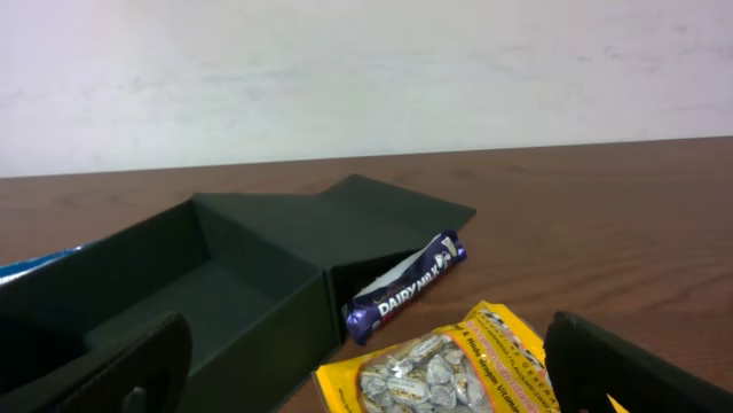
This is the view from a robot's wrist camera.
The blue packet @ (372, 308): how far in front of the fingers, along the direction the hand points (centimetres)? Answer: about 16.4 centimetres
How far left/right must the TCP travel to sit in line with the blue packet @ (372, 308) (centimetres)? Answer: 0.7 centimetres right
